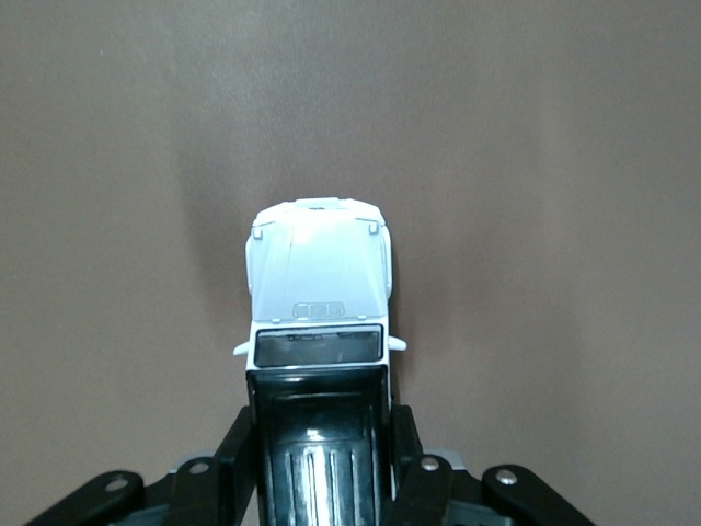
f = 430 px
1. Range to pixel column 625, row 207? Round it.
Around 17 centimetres.
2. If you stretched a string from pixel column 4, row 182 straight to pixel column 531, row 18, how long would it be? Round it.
Around 21 centimetres.
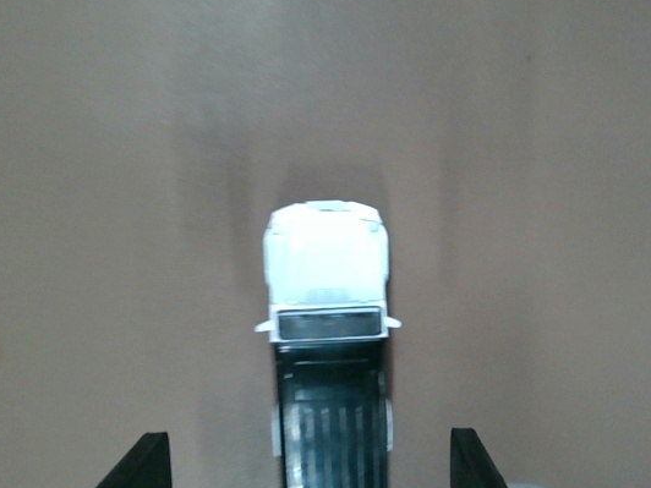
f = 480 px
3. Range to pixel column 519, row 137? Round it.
Around 22 centimetres.
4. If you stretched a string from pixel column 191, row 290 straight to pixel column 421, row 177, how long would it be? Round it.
Around 12 centimetres.
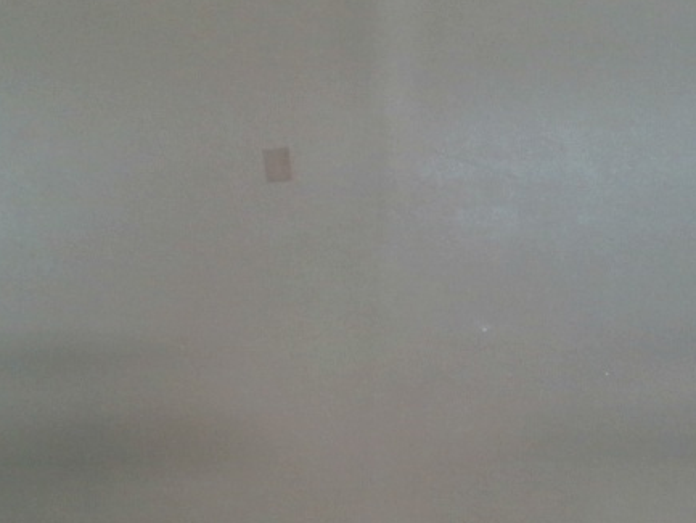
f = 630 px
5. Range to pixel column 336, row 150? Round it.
Around 57 centimetres.
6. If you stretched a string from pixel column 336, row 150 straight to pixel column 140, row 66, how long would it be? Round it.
Around 19 centimetres.
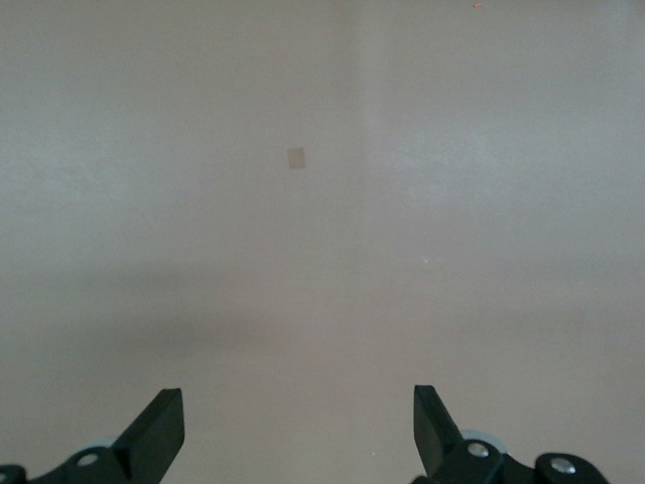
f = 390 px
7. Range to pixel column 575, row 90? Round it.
Around 57 centimetres.
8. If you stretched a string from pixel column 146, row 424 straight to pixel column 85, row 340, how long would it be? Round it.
Around 55 centimetres.
